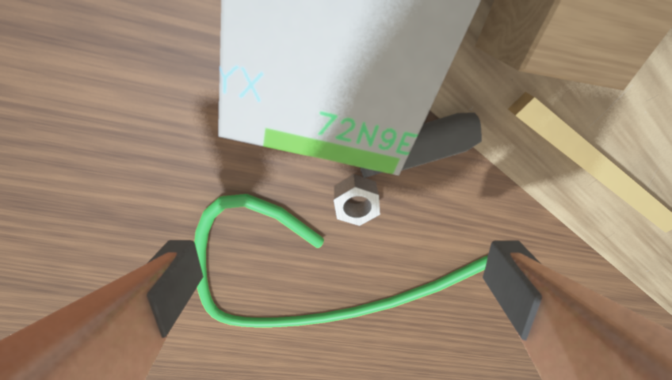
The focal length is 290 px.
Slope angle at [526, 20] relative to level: 90°
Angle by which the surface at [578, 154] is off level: 0°
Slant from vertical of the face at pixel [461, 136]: 90°
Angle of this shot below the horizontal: 53°
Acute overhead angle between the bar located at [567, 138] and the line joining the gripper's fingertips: 33°
